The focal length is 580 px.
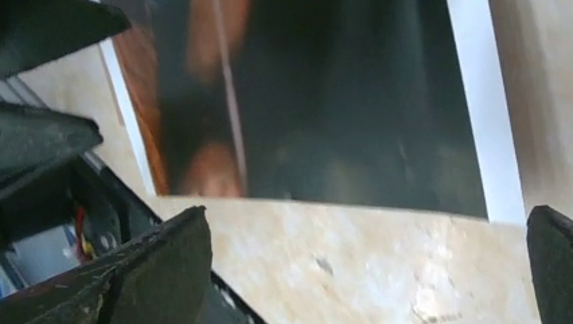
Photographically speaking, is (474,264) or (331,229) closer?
(474,264)

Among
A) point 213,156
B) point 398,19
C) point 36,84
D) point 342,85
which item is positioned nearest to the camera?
point 398,19

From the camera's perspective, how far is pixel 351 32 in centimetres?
22.1

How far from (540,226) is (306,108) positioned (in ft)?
0.467

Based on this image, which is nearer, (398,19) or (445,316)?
(398,19)

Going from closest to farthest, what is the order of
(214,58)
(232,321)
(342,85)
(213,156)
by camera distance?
(342,85) → (214,58) → (213,156) → (232,321)

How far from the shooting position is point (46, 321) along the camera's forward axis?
0.276 ft

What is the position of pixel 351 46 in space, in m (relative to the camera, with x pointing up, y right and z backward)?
(0.045, 0.026, -0.223)

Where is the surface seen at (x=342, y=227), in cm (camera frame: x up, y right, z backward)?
(-3.0, 2.7, -27.1)

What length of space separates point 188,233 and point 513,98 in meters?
0.108

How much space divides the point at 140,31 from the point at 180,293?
0.259 meters

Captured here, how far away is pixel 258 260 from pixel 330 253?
70 mm

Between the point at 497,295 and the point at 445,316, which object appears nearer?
the point at 497,295

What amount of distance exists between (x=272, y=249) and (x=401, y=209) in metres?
0.115

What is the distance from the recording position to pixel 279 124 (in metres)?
0.278

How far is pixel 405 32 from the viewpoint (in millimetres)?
200

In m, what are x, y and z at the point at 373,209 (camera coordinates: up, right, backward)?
(-0.020, 0.038, -0.247)

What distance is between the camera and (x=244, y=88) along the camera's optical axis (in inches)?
11.47

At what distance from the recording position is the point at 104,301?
0.317 feet

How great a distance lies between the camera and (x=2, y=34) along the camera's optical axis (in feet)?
1.038

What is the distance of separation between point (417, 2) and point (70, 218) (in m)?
0.426

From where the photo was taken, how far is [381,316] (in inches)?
10.58

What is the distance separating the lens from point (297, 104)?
26.2cm
